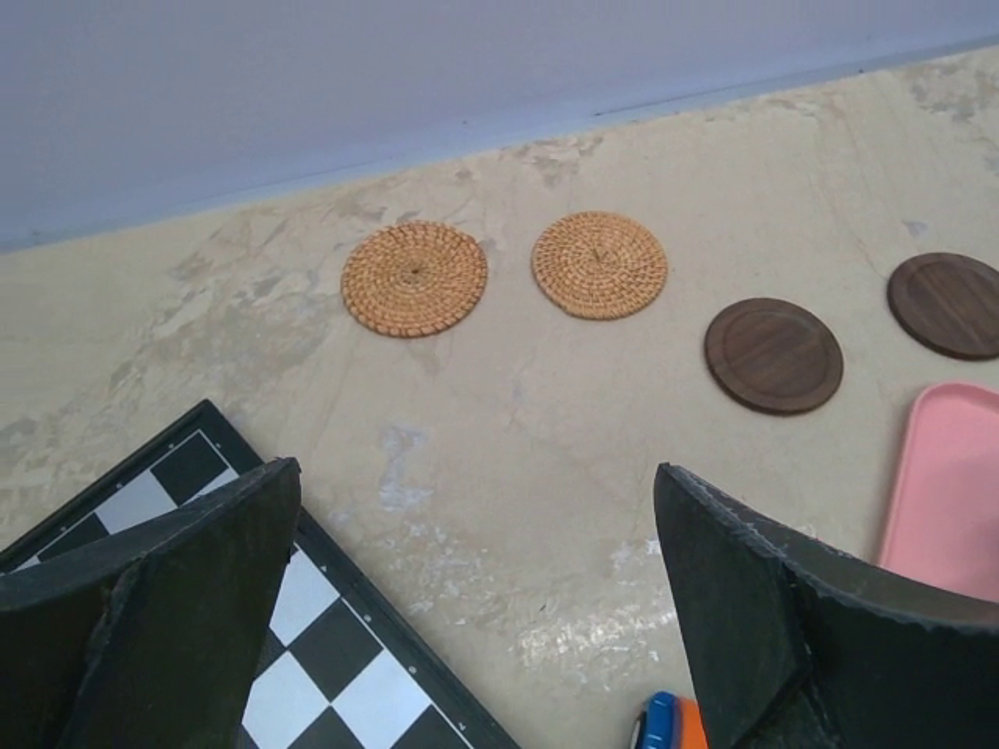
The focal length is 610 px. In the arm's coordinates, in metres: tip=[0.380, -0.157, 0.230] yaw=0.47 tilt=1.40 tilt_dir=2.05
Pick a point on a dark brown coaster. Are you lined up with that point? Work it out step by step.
Dark brown coaster: pixel (771, 351)
Where the gripper would land, going straight down: (514, 633)
Offset right in the image ≈ 0.174 m
Offset up in the image ≈ 0.171 m
Image right, in the arm's axes = (cos(yaw), sin(yaw)) = (cos(0.47), sin(0.47)) = (0.892, 0.453)
Image up, in the arm's axes = (-sin(yaw), cos(yaw)) = (-0.453, 0.892)
Move = offset right × image right + offset up × image up = 0.174 × (0.892, 0.453) + 0.171 × (-0.453, 0.892) = (0.078, 0.231) m
Goal = tip + move = (0.380, -0.157) + (0.078, 0.231) = (0.458, 0.074) m
Length of the move = √(0.078² + 0.231²) = 0.244 m
Lined up (within 0.02 m)? 0.244 ≥ 0.02, so no
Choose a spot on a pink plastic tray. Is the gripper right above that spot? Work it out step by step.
Pink plastic tray: pixel (942, 534)
Where the gripper would land, going straight down: (514, 633)
Offset right in the image ≈ 0.246 m
Offset up in the image ≈ 0.048 m
Image right, in the arm's axes = (cos(yaw), sin(yaw)) = (cos(0.47), sin(0.47)) = (0.892, 0.453)
Image up, in the arm's axes = (-sin(yaw), cos(yaw)) = (-0.453, 0.892)
Move = offset right × image right + offset up × image up = 0.246 × (0.892, 0.453) + 0.048 × (-0.453, 0.892) = (0.198, 0.154) m
Goal = tip + move = (0.380, -0.157) + (0.198, 0.154) = (0.578, -0.003) m
Length of the move = √(0.198² + 0.154²) = 0.251 m
Lined up (within 0.02 m)? 0.251 ≥ 0.02, so no
